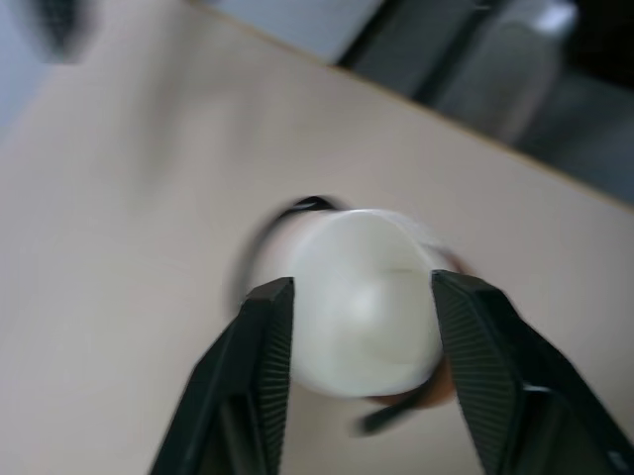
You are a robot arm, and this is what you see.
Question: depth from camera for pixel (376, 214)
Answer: 16.6 centimetres

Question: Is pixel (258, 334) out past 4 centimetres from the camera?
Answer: yes

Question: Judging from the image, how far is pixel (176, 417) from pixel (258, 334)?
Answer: 1.9 centimetres

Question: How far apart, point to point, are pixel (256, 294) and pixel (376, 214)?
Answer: 9.2 centimetres

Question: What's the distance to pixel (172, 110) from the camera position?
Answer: 34.9 centimetres

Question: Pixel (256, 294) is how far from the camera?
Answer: 8.5 centimetres

